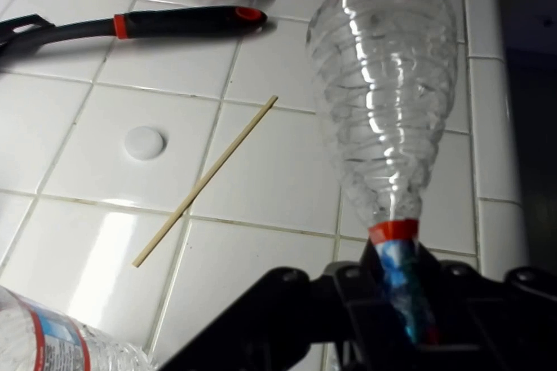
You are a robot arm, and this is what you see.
What's the camera's distance to the white disc?
(a) 11.2 centimetres
(b) 34.3 centimetres
(c) 16.3 centimetres
(d) 23.6 centimetres
b
What's the camera's distance to the thin wooden stick?
(a) 32.9 centimetres
(b) 51.0 centimetres
(c) 79.1 centimetres
a
What's the camera's distance to the white tiled counter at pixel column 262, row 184?
(a) 17.1 centimetres
(b) 33.0 centimetres
b
How far should the jaws open to grab the white disc?
(a) 3.2 centimetres
(b) 4.5 centimetres
a
